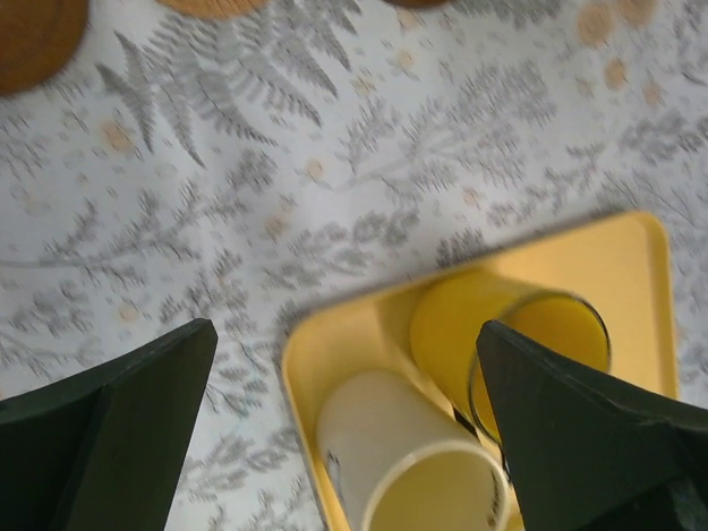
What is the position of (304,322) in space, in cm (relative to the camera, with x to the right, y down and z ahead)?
(-3.0, 3.4, 26.6)

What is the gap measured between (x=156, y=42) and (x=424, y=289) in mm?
210

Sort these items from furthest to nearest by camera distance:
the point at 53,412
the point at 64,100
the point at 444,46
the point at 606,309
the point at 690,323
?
the point at 690,323 → the point at 606,309 → the point at 444,46 → the point at 64,100 → the point at 53,412

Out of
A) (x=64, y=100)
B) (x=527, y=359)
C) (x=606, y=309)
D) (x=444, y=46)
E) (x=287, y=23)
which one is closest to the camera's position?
(x=527, y=359)

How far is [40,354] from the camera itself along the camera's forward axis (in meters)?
0.24

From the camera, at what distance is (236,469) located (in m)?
0.28

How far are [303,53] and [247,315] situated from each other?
0.16 metres

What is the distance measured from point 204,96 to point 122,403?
198 mm

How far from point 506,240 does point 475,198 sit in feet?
0.13

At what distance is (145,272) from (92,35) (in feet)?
0.41

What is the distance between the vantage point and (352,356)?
0.942 ft

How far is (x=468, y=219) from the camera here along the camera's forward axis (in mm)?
300

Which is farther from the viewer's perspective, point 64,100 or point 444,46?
point 444,46

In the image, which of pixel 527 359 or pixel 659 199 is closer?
pixel 527 359

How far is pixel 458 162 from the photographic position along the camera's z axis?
0.957 feet

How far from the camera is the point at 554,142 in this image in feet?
1.02

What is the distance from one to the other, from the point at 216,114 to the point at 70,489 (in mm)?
213

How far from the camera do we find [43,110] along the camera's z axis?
22.3cm

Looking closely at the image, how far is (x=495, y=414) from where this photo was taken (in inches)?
5.23

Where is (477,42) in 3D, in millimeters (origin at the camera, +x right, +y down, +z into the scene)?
(80, -144, 283)

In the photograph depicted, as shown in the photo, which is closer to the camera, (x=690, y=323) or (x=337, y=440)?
(x=337, y=440)

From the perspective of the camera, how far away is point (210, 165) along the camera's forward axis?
249mm

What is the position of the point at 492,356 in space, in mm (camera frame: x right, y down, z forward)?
(43, 28, 136)
